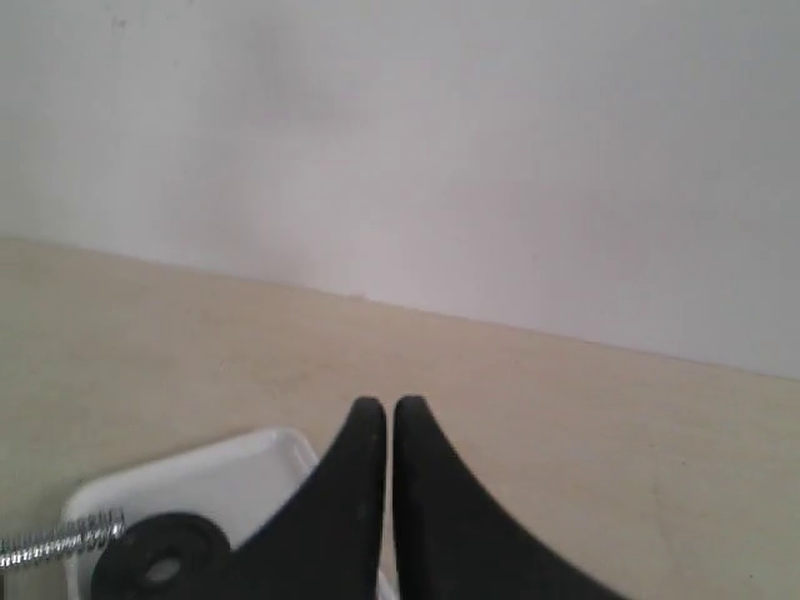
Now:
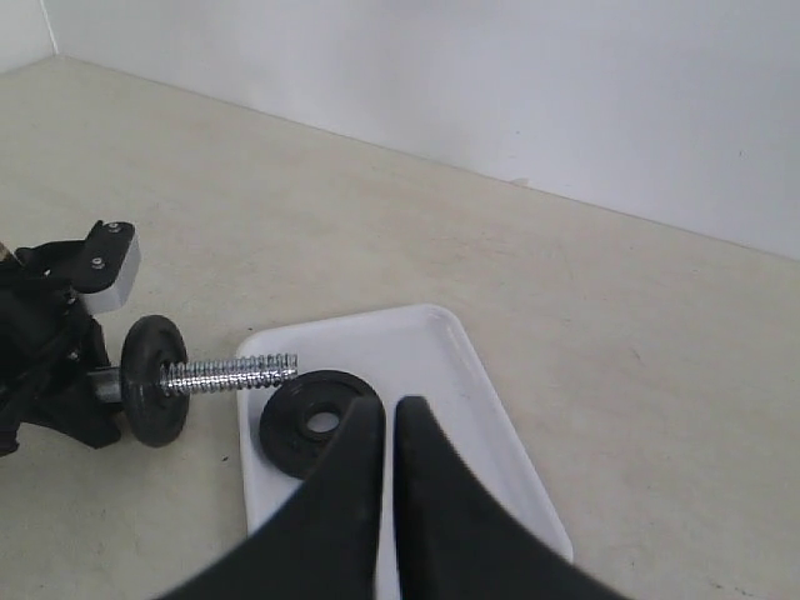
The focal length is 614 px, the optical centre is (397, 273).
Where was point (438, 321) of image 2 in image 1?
[284, 443]
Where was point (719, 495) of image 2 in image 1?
hidden
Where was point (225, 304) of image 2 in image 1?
[51, 457]
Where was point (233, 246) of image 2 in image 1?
[60, 392]
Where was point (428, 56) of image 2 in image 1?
[259, 189]
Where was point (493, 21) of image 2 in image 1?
[314, 157]
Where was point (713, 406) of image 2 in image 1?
[542, 488]
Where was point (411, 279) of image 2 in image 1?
[256, 403]
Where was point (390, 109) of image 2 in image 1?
[228, 237]
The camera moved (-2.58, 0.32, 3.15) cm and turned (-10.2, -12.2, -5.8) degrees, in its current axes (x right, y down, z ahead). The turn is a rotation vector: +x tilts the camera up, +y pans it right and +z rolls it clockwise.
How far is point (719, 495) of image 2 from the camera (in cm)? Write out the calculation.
In image 1: hidden, so can't triangulate
Depth ≈ 42.9 cm
